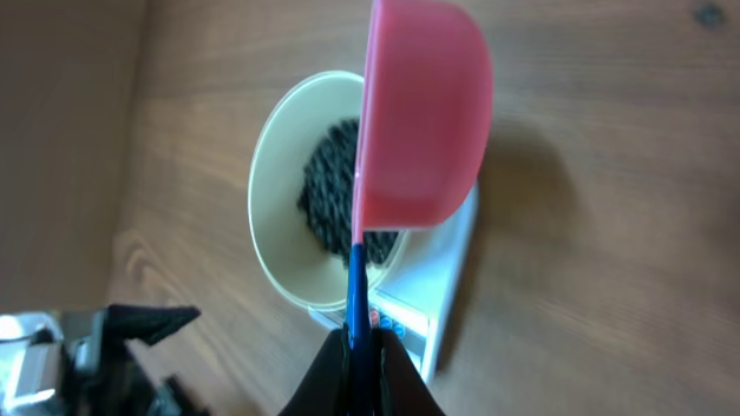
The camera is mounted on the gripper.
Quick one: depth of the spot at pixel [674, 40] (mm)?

228

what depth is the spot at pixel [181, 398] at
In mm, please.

608

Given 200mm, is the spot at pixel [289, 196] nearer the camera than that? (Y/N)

N

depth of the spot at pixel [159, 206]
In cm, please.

71.1

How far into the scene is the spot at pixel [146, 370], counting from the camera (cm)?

72.7

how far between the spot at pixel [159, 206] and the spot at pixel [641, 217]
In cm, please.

73.7

